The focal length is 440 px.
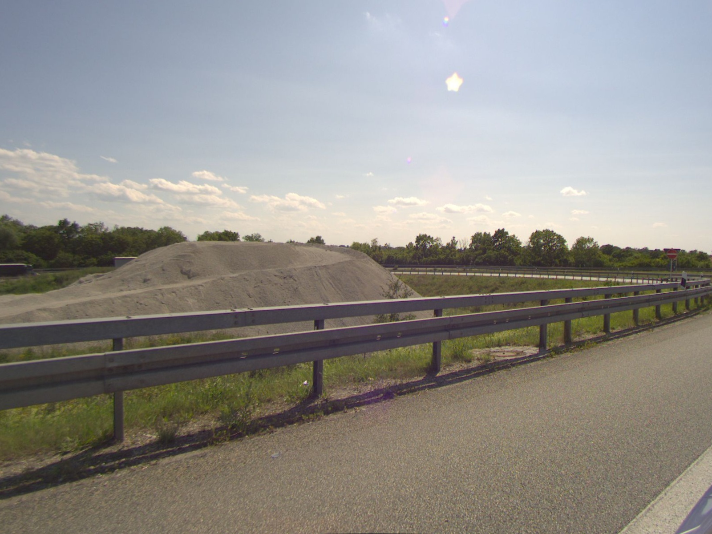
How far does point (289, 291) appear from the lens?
42.1 metres

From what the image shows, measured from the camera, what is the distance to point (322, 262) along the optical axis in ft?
180

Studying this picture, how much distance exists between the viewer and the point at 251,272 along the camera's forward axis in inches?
1675

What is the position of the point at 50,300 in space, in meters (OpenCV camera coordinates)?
(-24.88, 2.60, 37.26)

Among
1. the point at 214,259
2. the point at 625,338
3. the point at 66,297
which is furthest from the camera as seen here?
the point at 214,259

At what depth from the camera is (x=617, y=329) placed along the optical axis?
33.4ft

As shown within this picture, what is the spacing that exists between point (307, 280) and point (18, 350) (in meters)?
23.7

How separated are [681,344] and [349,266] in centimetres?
4168

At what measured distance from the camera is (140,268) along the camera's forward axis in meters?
45.1

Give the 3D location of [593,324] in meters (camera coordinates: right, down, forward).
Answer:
(5.79, 1.34, 10.51)

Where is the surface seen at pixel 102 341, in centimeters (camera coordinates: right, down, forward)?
(-1685, 480, 3026)

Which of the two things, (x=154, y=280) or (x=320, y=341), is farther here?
(x=154, y=280)

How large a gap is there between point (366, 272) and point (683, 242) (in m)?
29.3

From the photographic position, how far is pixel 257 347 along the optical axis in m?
32.7

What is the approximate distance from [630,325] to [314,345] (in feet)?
94.0

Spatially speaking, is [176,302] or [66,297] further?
[66,297]

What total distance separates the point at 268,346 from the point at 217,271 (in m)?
15.4

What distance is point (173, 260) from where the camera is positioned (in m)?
46.1

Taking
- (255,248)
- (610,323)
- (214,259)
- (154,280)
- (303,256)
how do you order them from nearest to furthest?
(610,323) → (154,280) → (214,259) → (255,248) → (303,256)

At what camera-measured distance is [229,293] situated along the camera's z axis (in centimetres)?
3897

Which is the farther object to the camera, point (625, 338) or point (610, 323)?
point (610, 323)

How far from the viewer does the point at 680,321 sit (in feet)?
38.2

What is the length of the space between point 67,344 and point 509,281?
59912 millimetres
